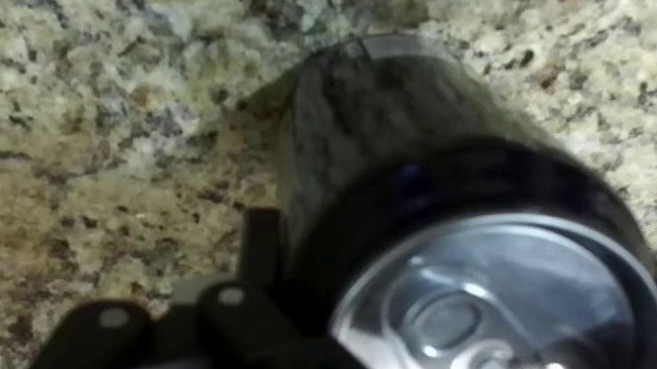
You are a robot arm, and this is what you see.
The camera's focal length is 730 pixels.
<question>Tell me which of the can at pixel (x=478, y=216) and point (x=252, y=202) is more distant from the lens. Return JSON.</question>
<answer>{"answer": "point (x=252, y=202)"}</answer>
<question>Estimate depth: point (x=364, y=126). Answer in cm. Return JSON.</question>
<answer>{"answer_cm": 14.7}</answer>
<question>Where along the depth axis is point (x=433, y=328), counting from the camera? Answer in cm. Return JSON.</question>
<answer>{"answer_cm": 11.9}</answer>
